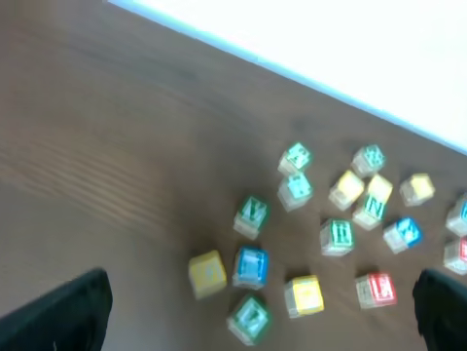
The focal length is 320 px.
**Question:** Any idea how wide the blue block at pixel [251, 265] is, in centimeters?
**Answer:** about 3.5 centimeters

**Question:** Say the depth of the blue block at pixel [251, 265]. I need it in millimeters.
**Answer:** about 331 millimeters

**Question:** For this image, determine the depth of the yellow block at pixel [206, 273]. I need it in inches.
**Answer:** about 12.5 inches

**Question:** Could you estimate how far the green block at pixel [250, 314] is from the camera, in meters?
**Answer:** about 0.308 meters

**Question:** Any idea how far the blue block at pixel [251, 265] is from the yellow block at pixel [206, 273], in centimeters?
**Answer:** about 4.7 centimeters

